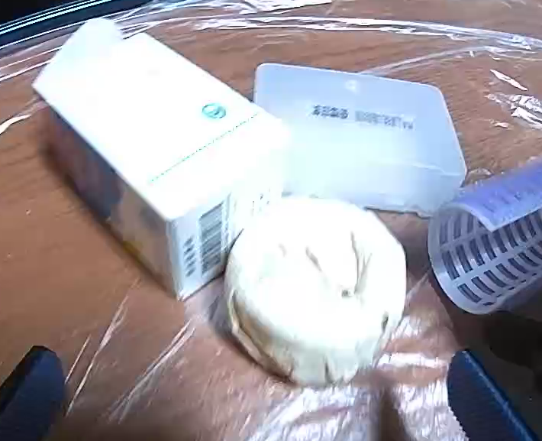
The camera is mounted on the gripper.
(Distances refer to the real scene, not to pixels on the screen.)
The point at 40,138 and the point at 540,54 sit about 31 centimeters from each other.
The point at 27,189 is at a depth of 16 centimeters.
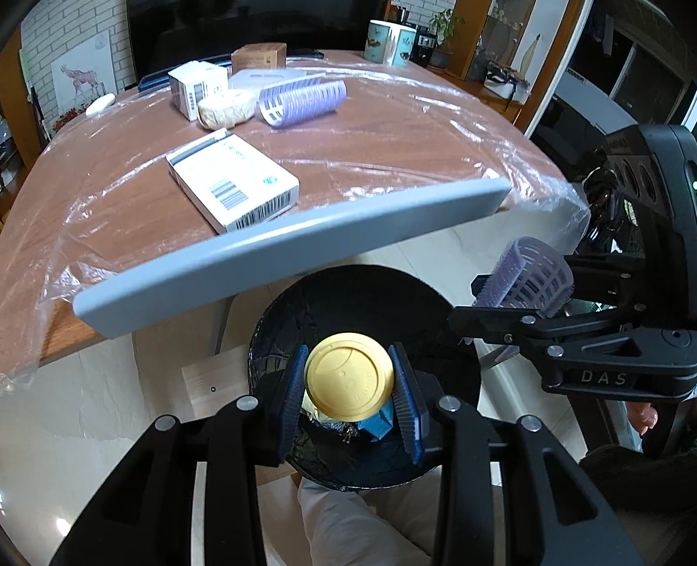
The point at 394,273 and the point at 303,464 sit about 22 centimeters from each other.
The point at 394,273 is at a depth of 31 centimeters.
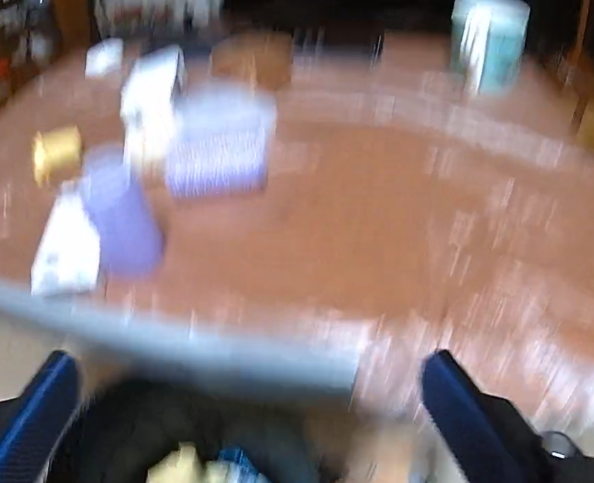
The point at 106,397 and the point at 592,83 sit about 155 centimeters from each other.
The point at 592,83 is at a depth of 110 centimeters.
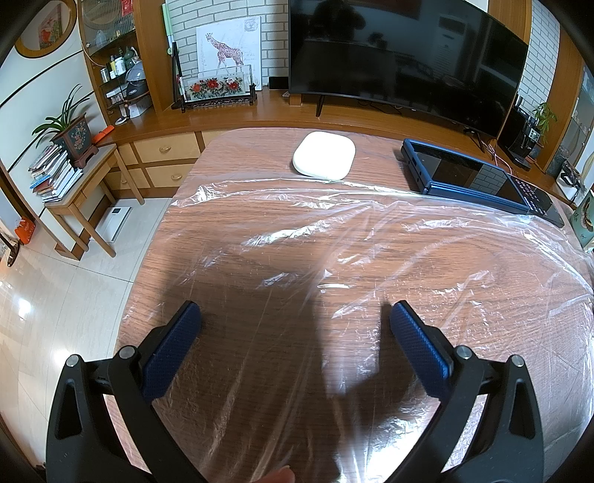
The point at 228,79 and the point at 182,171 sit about 56 centimeters from each other.
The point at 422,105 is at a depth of 85 centimeters.
